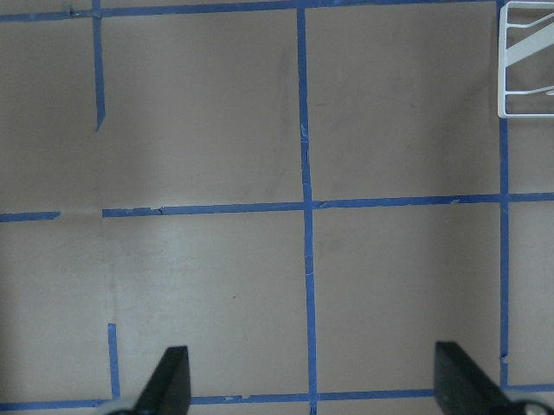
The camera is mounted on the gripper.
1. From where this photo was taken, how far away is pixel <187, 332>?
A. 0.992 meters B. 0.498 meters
B.
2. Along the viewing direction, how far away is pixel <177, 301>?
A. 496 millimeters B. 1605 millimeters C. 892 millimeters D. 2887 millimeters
A.
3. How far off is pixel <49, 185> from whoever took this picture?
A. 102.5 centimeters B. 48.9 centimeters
B.
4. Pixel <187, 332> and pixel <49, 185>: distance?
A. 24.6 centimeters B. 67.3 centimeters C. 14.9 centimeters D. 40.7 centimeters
A.
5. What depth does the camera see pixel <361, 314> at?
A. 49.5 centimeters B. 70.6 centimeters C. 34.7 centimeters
A.
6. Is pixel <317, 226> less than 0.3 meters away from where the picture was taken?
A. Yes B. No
B.
